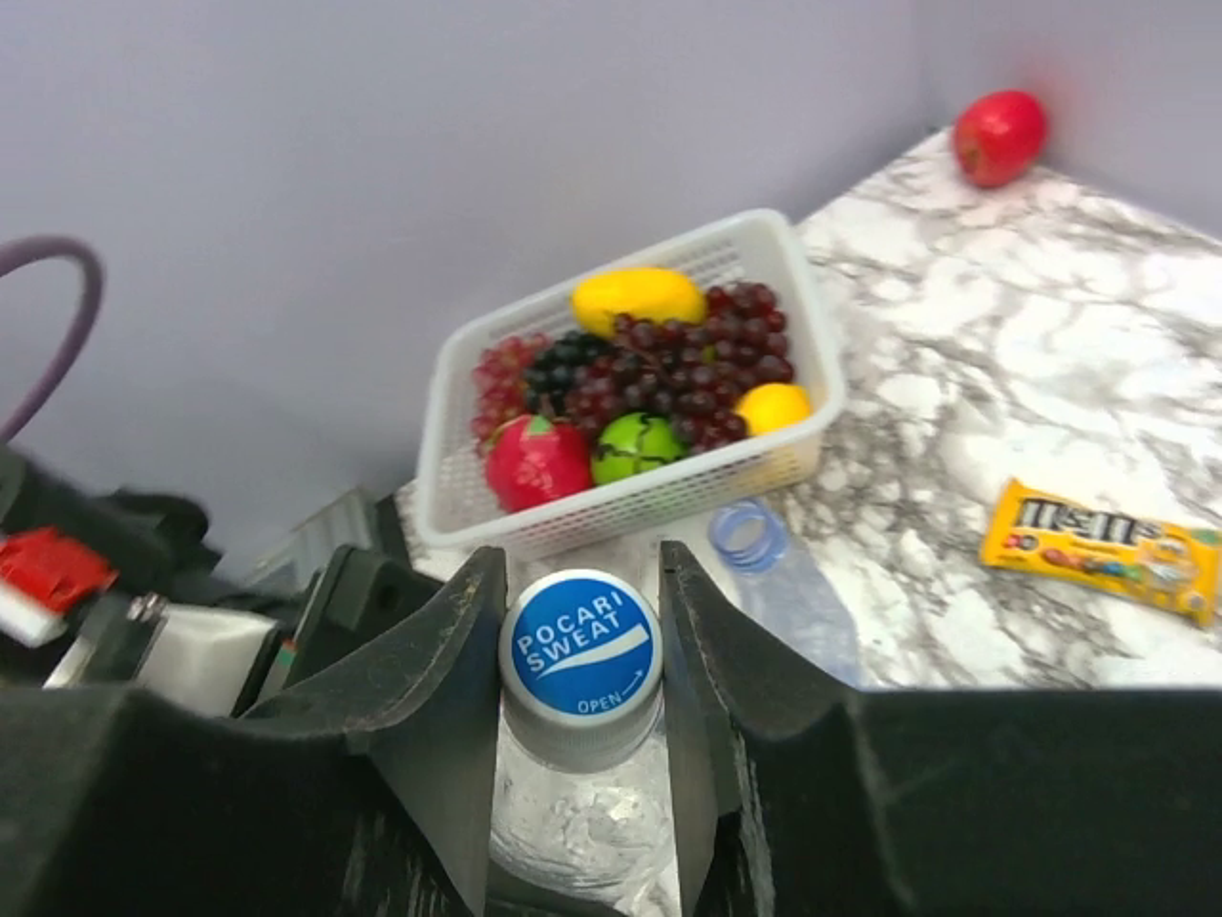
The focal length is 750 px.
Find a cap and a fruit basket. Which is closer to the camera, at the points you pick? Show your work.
Cap: at (579, 635), depth ≈ 12.9 cm
Fruit basket: at (749, 247), depth ≈ 66.8 cm
Comparison: 12.9 < 66.8
Answer: cap
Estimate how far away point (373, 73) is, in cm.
58.6
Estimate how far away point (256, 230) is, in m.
0.62
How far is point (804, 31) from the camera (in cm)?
70.4
